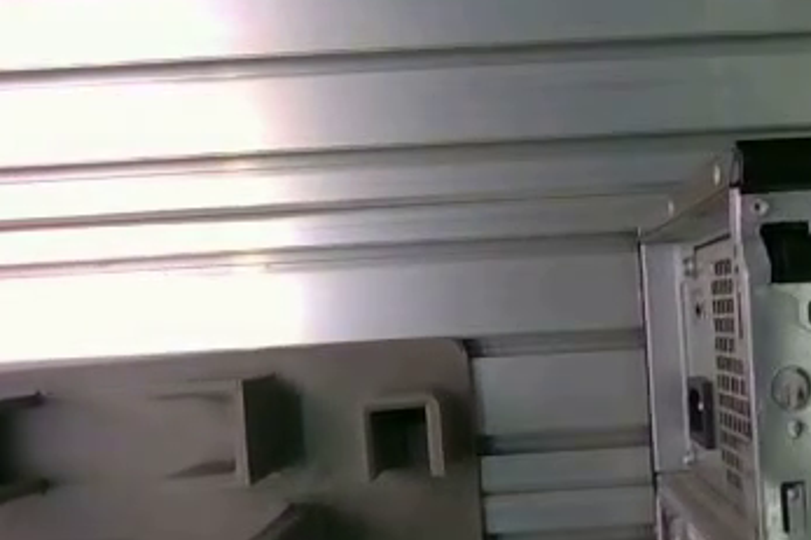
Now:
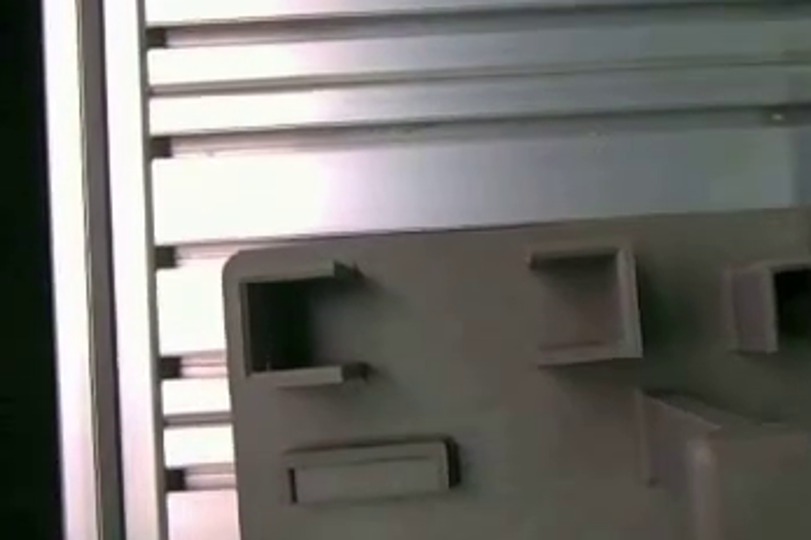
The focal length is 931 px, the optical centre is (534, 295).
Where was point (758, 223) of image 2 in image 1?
[398, 352]
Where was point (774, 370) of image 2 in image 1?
[411, 485]
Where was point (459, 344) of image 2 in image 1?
[127, 462]
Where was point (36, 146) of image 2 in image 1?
out of view
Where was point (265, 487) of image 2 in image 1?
out of view
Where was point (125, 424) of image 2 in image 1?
out of view
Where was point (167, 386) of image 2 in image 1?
out of view
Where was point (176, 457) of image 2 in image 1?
out of view
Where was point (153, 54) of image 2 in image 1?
out of view
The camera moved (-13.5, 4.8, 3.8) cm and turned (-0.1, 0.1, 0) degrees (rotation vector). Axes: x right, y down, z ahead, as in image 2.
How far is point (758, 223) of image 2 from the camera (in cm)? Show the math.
Match in image 1: (398, 352)
Lens distortion: small
With the camera's turn undone = (398, 352) rotated by (0.1, -0.1, 0) degrees = (396, 350)
Disparity in x = 396 - 758 = -362 px
Pixels from centre = 396 - 534 = -138 px
Depth = (focal length * move right - pixels from centre * move ahead) / disparity = (931 * (-13.5) - (-138) * 3.8) / (-362) = (-12568.5 - (-524.4)) / (-362) = -12044.1 / (-362) = 33.3 cm
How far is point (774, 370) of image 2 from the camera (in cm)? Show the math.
Match in image 1: (411, 485)
Lens distortion: small
With the camera's turn undone = (411, 485) rotated by (0.1, -0.1, 0) degrees = (409, 483)
Disparity in x = 409 - 774 = -365 px
Pixels from centre = 409 - 534 = -125 px
Depth = (focal length * move right - pixels from centre * move ahead) / disparity = (931 * (-13.5) - (-125) * 3.8) / (-365) = (-12568.5 - (-475)) / (-365) = -12093.5 / (-365) = 33.1 cm
